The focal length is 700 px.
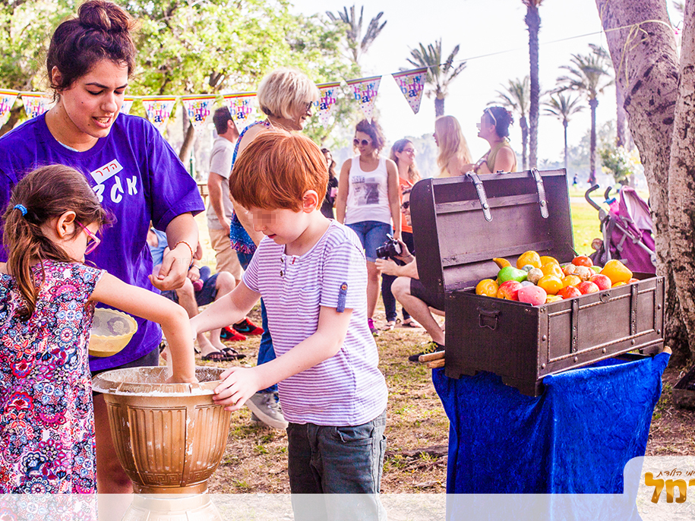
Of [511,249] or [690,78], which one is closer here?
[511,249]

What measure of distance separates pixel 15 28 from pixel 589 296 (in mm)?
18789

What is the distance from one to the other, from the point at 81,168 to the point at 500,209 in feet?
5.92

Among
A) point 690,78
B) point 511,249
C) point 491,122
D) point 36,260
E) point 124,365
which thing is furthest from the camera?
point 491,122

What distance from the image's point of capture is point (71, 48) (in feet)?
6.23

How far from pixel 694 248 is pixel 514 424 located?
8.06ft

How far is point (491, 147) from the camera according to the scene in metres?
5.32

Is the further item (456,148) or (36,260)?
(456,148)

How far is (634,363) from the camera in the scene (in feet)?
8.62

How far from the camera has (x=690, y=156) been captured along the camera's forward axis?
421cm

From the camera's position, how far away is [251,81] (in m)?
18.9

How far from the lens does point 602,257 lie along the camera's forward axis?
5.81 m

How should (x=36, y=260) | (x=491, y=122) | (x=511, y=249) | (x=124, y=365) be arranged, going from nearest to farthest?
(x=36, y=260)
(x=124, y=365)
(x=511, y=249)
(x=491, y=122)

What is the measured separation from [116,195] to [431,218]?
122cm

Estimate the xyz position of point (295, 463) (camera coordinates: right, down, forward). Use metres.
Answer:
(-0.16, 0.61, 2.10)

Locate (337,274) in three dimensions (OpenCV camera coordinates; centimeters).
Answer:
(-3, 4, 192)

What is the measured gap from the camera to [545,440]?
2.39 meters

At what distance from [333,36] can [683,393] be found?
2458 cm

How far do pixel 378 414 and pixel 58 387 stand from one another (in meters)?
0.88

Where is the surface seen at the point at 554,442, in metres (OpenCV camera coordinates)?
(0.69, 0.61, 2.37)

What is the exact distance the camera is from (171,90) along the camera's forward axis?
1809 cm

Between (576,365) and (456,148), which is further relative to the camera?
(456,148)

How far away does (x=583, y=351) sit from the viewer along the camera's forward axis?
255 centimetres
